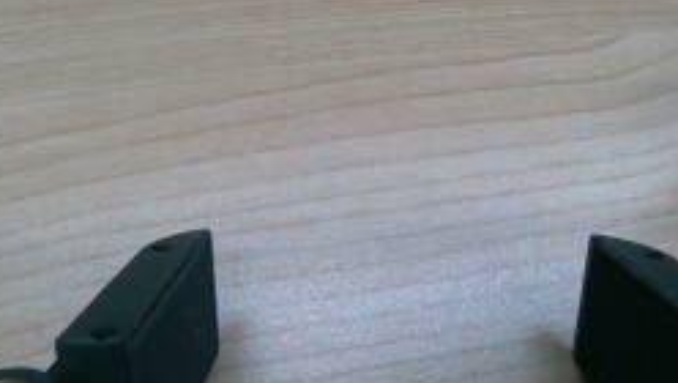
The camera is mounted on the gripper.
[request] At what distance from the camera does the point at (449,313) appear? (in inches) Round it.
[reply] ~4 in
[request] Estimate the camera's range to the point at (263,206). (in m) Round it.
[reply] ~0.12 m
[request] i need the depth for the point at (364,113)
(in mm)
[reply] ~139 mm
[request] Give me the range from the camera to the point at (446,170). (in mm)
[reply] ~130 mm
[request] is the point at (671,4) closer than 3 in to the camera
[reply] No
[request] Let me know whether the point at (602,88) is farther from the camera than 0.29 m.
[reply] No
